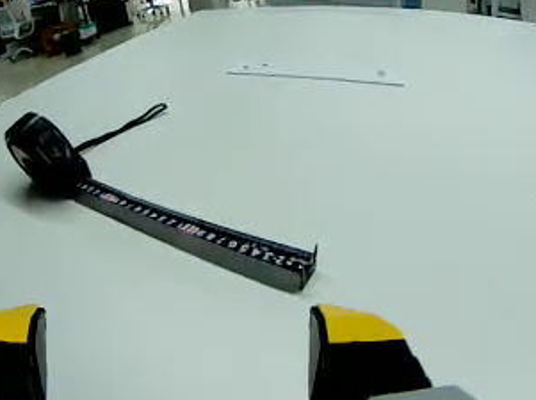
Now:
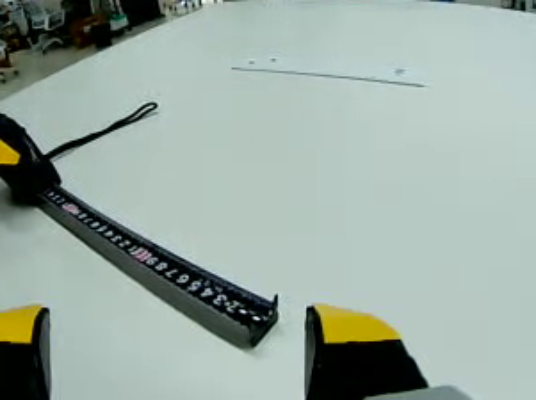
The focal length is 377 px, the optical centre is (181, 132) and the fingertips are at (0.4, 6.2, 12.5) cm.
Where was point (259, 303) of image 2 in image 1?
[302, 254]
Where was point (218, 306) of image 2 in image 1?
[268, 261]
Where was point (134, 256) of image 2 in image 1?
[183, 231]
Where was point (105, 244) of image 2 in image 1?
[152, 224]
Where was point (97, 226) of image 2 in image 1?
[139, 210]
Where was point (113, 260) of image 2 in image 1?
[161, 237]
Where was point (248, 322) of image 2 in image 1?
[296, 269]
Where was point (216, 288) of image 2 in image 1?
[262, 248]
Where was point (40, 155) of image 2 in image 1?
[72, 151]
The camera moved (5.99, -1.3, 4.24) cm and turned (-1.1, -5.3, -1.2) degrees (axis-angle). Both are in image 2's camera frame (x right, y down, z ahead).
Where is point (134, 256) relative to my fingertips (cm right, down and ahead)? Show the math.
In image 1: (183, 231)
Lens distortion: small
Corrected for the turn = (183, 231) rotated by (1.1, 5.3, 1.2) degrees = (216, 224)
Shift in x = 216 - 134 = 82 px
Pixels from centre = 216 - 181 = 35 px
Depth = (focal length × move right - pixels from centre × move ahead) / shift = (377 × 5.99 - 35 × 4.24) / 82 = (2258.23 - 148.4) / 82 = 2109.83 / 82 = 25.7 cm
Right of the camera ≈ -3.4 cm
Down from the camera ≈ 8.8 cm
From the fingertips = (right, down, depth) - fingertips = (-3.4, 8.8, 25.7) - (0.4, 6.2, 12.5) = (-3.8, 2.6, 13.2) cm
Would the fingertips close on that exact spot? no
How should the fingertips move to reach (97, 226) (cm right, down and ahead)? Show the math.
In image 1: (139, 210)
Lens distortion: small
Corrected for the turn = (139, 210) rotated by (1.1, 5.3, 1.2) degrees = (173, 201)
Shift in x = 173 - 97 = 76 px
Pixels from centre = 173 - 181 = -8 px
Depth = (focal length × move right - pixels from centre × move ahead) / shift = (377 × 5.99 - (-8) × 4.24) / 76 = (2258.23 - (-33.92)) / 76 = 2292.15 / 76 = 30.2 cm
Right of the camera ≈ -7.0 cm
Down from the camera ≈ 7.8 cm
From the fingertips = (right, down, depth) - fingertips = (-7.0, 7.8, 30.2) - (0.4, 6.2, 12.5) = (-7.4, 1.6, 17.7) cm
Would the fingertips close on that exact spot? no
